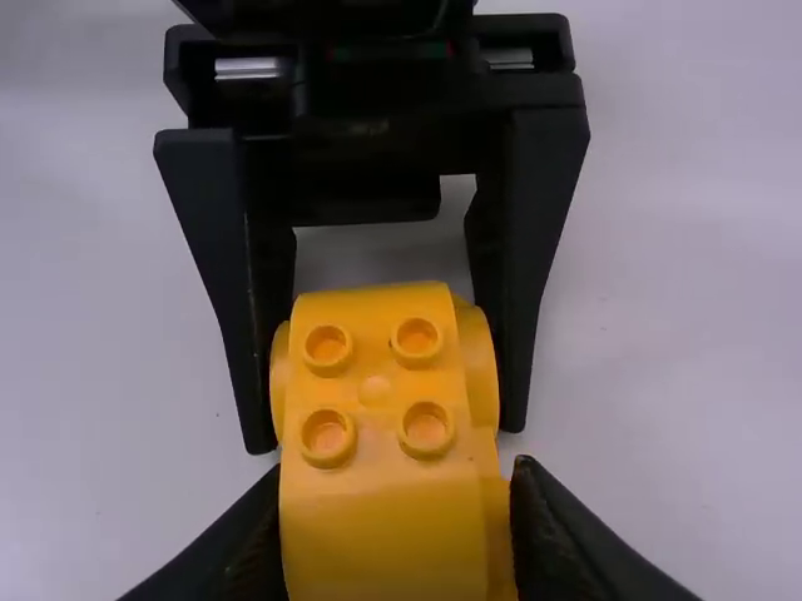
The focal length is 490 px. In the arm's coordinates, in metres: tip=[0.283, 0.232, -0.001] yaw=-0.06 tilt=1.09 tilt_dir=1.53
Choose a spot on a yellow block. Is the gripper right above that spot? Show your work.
Yellow block: pixel (394, 495)
Going straight down, the gripper lands at: (406, 486)
Gap right in the image ≈ -0.002 m
Gap up in the image ≈ -0.003 m
Image right, in the arm's axes = (cos(yaw), sin(yaw)) = (cos(-0.06), sin(-0.06)) = (0.998, -0.060)
Image up, in the arm's axes = (-sin(yaw), cos(yaw)) = (0.060, 0.998)
Move = gap right × image right + gap up × image up = -0.002 × (0.998, -0.060) + (-0.003) × (0.060, 0.998) = (-0.002, -0.003) m
Target = tip + move = (0.283, 0.232) + (-0.002, -0.003) = (0.281, 0.229) m
Length of the move = √((-0.002)² + (-0.003)²) = 0.004 m
Lined up (within 0.02 m)? 0.004 < 0.02, so yes
